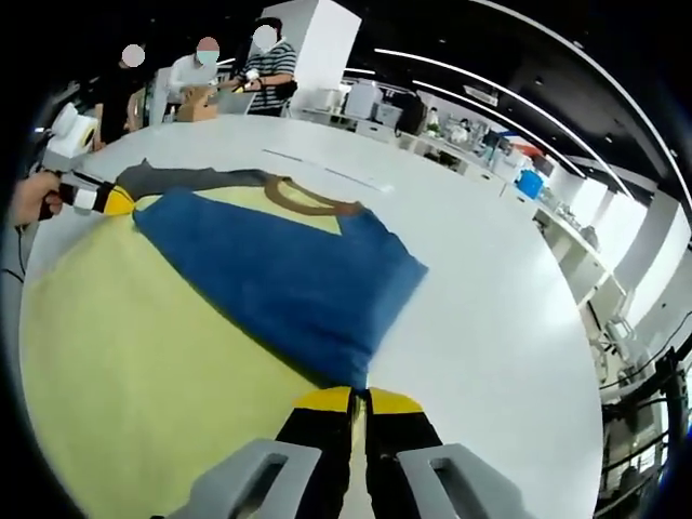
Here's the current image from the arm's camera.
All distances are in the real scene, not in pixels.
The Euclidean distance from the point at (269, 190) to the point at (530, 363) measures 35.0cm.
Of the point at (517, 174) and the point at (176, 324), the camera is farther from the point at (517, 174).
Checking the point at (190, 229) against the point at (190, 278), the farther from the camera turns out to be the point at (190, 229).
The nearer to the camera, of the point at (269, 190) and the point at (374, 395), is the point at (374, 395).
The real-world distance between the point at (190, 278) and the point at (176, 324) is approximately 4.3cm.
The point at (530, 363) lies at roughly 15.9cm from the camera.
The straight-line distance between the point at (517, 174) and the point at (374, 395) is 240.1cm.
